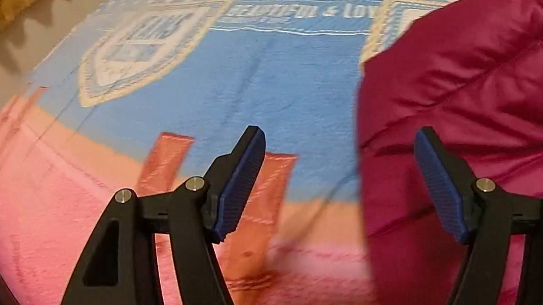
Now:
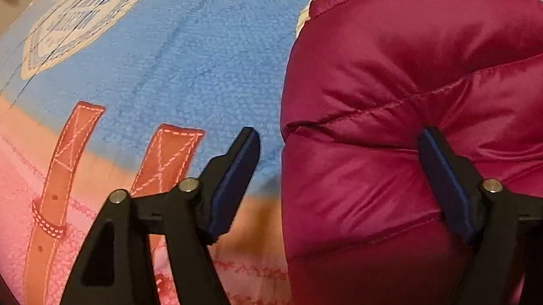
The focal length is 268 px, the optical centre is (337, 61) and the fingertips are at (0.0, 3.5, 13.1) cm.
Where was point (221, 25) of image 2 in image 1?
[293, 63]
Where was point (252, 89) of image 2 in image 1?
[333, 119]
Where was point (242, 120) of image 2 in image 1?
[329, 144]
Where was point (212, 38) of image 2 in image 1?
[287, 76]
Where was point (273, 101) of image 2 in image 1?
[351, 128]
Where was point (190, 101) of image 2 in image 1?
[278, 131]
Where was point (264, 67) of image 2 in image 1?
[339, 101]
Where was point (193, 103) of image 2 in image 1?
[282, 133]
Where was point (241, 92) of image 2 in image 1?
[324, 122]
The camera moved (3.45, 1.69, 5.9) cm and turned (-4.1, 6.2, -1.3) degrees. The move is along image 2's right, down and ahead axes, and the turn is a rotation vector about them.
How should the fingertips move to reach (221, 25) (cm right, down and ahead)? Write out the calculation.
Same point in image 1: (293, 63)
Lens distortion: too large to triangulate
Estimated depth ≈ 27.5 cm
Right of the camera ≈ -12.8 cm
Down from the camera ≈ -4.0 cm
Offset = (right, down, depth) - fingertips = (-12.8, -4.0, 27.5) - (0.0, 3.5, 13.1) = (-12.8, -7.5, 14.4) cm
Between the fingers? no
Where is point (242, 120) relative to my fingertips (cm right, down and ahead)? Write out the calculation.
Same point in image 1: (329, 144)
Lens distortion: too large to triangulate
Estimated depth ≈ 18.7 cm
Right of the camera ≈ -7.0 cm
Down from the camera ≈ 4.4 cm
Offset = (right, down, depth) - fingertips = (-7.0, 4.4, 18.7) - (0.0, 3.5, 13.1) = (-7.0, 0.9, 5.6) cm
Between the fingers? no
